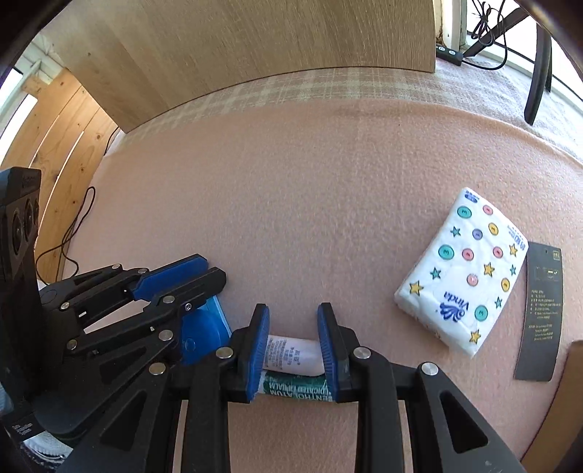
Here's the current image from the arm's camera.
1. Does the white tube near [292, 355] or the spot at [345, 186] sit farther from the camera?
the spot at [345, 186]
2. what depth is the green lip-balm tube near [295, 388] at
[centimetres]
around 10.7 centimetres
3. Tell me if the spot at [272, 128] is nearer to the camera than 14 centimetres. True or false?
false
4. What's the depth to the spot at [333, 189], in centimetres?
around 14.6 centimetres
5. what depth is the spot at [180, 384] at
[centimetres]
around 6.3 centimetres
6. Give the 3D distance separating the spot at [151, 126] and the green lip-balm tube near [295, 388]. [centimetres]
around 42.5 centimetres
